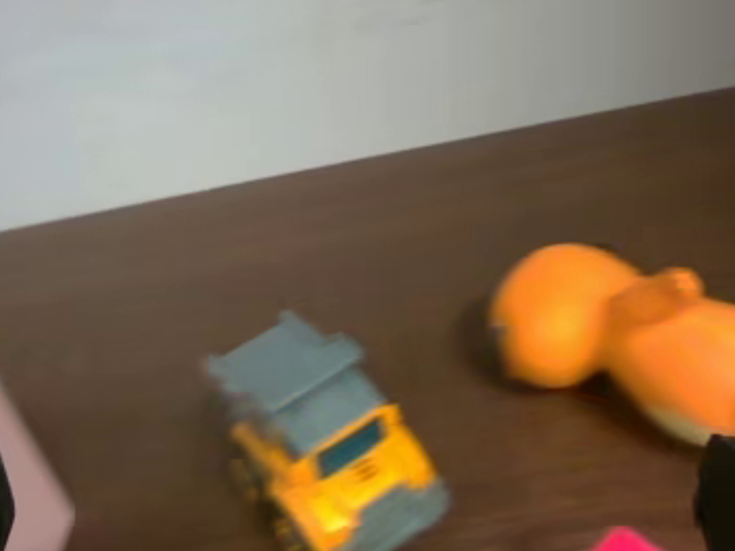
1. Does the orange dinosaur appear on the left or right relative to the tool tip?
right
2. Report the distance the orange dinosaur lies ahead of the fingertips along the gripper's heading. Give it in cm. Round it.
14
